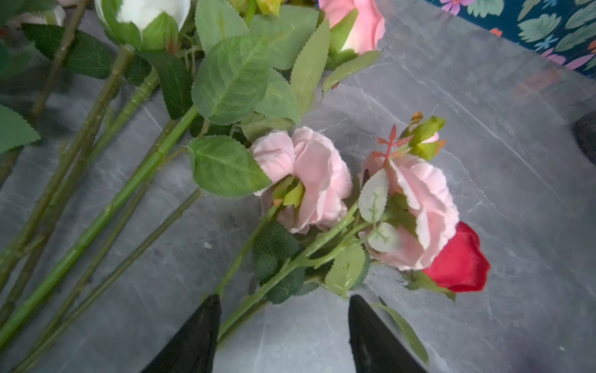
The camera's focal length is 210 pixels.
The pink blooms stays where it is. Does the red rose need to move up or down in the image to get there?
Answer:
up
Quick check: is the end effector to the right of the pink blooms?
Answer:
no
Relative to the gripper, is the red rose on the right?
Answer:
yes
